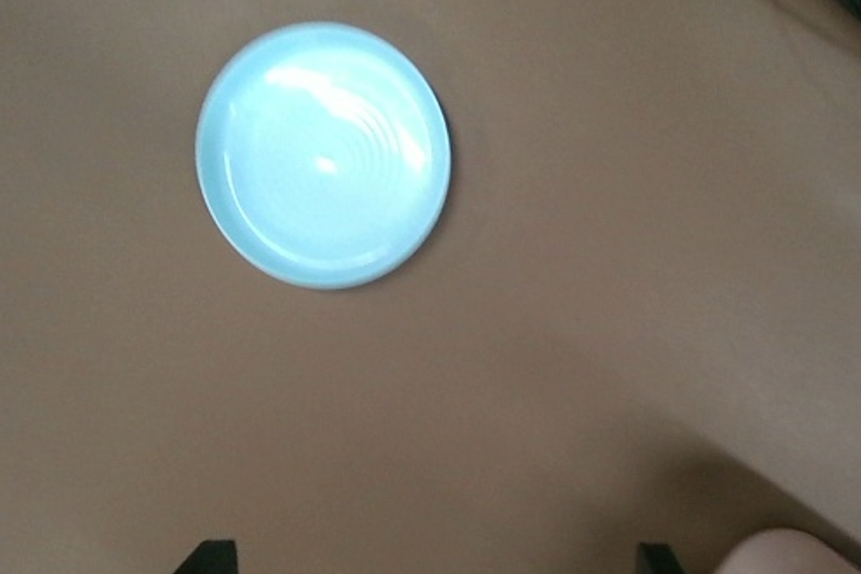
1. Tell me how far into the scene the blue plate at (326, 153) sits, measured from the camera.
49.8 cm
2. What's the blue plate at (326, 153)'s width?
18.6 cm
